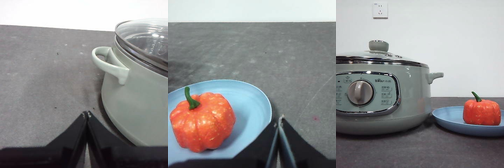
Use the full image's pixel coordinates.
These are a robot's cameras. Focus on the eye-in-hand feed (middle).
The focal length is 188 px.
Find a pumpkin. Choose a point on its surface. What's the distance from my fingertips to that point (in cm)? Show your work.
Where the fingertips would meet: at (278, 122), depth ~ 13.4 cm
Pumpkin: at (202, 121), depth ~ 22.7 cm
Ahead = object depth - fingertip depth = 22.7 - 13.4 = 9.3 cm
Right of the fingertips ~ -9.2 cm
Down from the fingertips ~ 1.6 cm
Total distance = sqrt(ahead**2 + right**2 + down**2) = sqrt(9.3**2 + (-9.2)**2 + 1.6**2) = 13.2 cm
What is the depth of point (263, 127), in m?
0.278
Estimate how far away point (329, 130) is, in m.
0.276
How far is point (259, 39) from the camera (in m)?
0.597
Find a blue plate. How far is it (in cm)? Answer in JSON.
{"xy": [250, 99], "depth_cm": 33.2}
